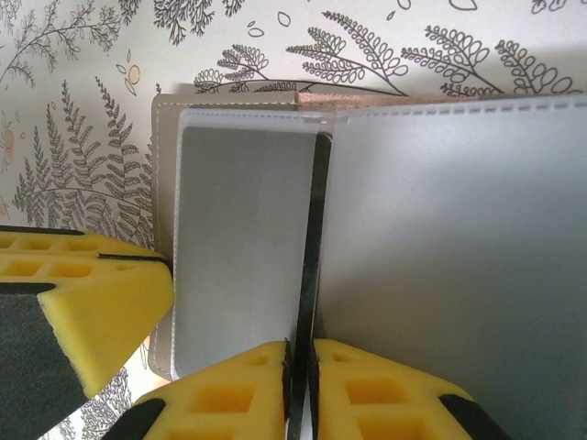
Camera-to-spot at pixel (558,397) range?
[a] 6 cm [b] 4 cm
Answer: a
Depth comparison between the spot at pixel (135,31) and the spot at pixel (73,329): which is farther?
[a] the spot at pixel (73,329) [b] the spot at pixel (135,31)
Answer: b
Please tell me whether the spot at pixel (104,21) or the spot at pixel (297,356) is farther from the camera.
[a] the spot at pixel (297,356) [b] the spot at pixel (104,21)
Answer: b
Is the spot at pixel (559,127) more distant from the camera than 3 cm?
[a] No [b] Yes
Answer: b
